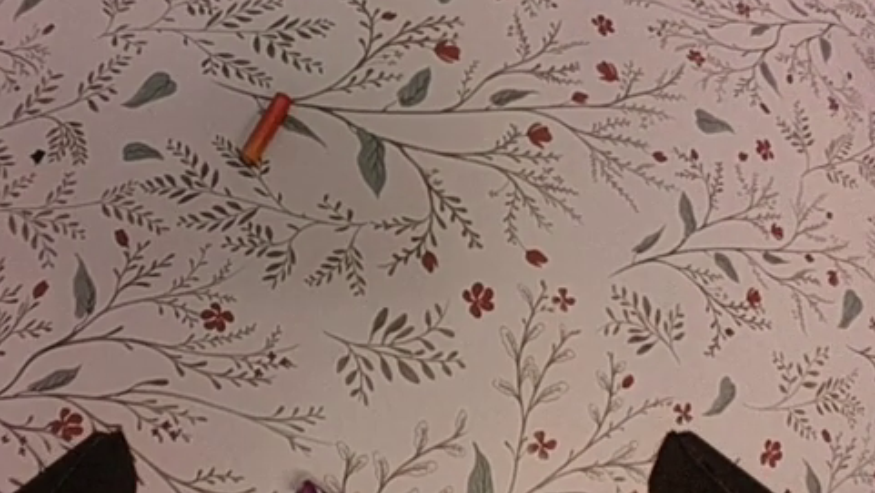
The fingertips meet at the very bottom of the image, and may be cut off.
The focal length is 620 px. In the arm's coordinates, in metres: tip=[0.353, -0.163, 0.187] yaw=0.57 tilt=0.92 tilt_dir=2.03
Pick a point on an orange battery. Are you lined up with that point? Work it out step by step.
Orange battery: pixel (273, 115)
Spot straight below the gripper: (332, 467)
Error right in the image ≈ -0.037 m
Error up in the image ≈ 0.174 m
Image right, in the arm's axes = (cos(yaw), sin(yaw)) = (cos(0.57), sin(0.57)) = (0.842, 0.540)
Image up, in the arm's axes = (-sin(yaw), cos(yaw)) = (-0.540, 0.842)
Move = error right · image right + error up · image up = -0.037 · (0.842, 0.540) + 0.174 · (-0.540, 0.842) = (-0.125, 0.127) m
Target = tip + move = (0.353, -0.163) + (-0.125, 0.127) = (0.228, -0.036) m
Distance to move = √((-0.125)² + 0.127²) = 0.178 m
Lined up (within 0.02 m)? 0.178 ≥ 0.02, so no
